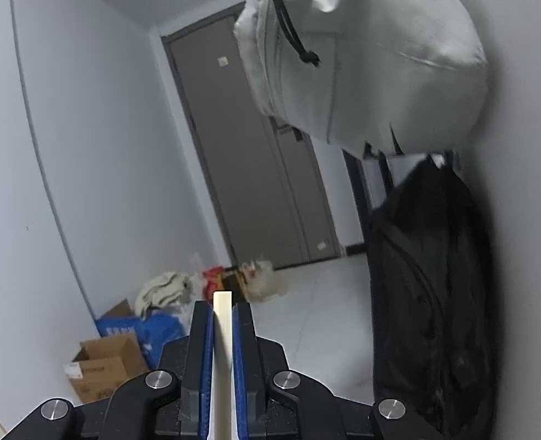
What's the z-distance of the point at column 219, row 152 from the camera? No need to be exact. Answer: 2.43 metres.
does the point at column 100, row 155 exceed 0.65 metres in distance from the camera
True or false? Answer: True.
So how far away from us is the point at column 10, row 290 in this picture? No need to be exact. Answer: 0.89 metres.
